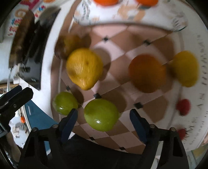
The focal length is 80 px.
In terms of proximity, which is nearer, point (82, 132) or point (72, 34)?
point (72, 34)

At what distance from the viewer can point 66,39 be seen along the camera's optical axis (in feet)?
0.376

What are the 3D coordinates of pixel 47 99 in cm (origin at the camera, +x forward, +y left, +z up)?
(24.0, 20.7, -3.9)

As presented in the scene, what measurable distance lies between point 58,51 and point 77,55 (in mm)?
55

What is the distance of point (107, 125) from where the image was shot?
11.0cm

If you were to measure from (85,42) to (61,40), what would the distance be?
5.9cm

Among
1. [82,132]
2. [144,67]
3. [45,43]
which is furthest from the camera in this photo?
[45,43]

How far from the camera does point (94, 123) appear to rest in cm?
11.3

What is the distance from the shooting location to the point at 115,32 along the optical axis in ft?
0.441

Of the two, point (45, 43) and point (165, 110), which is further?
point (45, 43)

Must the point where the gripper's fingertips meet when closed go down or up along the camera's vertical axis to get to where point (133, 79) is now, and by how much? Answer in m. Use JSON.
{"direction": "up", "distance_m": 0.048}

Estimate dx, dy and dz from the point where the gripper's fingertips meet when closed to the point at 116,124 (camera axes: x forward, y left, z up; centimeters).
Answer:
(2.6, -2.5, -4.0)

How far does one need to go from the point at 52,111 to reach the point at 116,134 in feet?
0.725

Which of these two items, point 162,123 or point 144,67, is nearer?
point 144,67

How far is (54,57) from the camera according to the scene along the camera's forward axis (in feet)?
0.663

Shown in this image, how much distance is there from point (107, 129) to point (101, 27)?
7.93 inches

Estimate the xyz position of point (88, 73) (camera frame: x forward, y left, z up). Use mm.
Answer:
(108, 21, 21)

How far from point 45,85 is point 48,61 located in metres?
0.084

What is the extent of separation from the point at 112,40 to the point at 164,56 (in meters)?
0.104

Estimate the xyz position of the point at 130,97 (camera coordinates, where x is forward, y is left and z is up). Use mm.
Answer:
(140, -48, -16)

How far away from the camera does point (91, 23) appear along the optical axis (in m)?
0.132

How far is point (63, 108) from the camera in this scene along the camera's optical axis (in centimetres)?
14.4

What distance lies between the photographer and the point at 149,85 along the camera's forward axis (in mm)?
85

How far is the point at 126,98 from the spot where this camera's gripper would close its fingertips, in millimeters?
47

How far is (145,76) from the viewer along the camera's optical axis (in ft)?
0.274

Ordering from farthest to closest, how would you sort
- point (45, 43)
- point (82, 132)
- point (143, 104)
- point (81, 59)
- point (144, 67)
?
1. point (45, 43)
2. point (82, 132)
3. point (143, 104)
4. point (81, 59)
5. point (144, 67)

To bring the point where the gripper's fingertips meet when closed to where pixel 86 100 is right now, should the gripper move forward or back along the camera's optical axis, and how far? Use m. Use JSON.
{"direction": "forward", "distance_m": 0.045}
